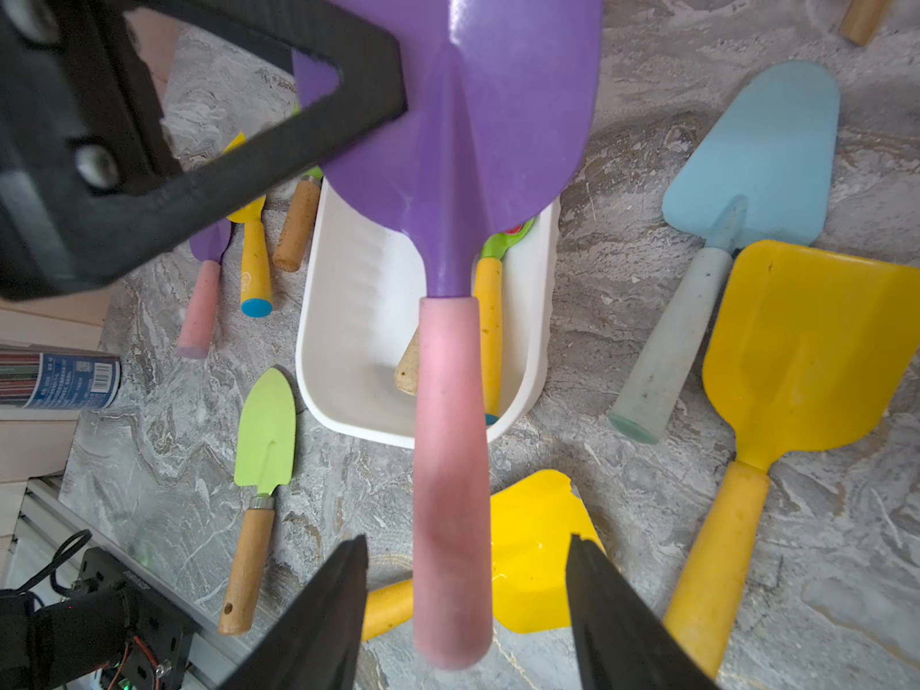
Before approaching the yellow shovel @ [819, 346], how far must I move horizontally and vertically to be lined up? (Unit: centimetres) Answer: 16.5 to the right and 0.4 up
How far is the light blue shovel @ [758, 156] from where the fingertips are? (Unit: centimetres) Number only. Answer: 23.9
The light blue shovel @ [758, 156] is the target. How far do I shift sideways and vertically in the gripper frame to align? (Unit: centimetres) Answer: 15.4 to the right and 7.8 up
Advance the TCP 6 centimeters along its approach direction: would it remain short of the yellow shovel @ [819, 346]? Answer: Yes.
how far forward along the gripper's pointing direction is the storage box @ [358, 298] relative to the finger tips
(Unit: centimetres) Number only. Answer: 21.5
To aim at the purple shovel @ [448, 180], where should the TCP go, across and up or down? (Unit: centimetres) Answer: 0.7 to the left and 7.8 up
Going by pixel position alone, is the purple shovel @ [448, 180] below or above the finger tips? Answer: Above.
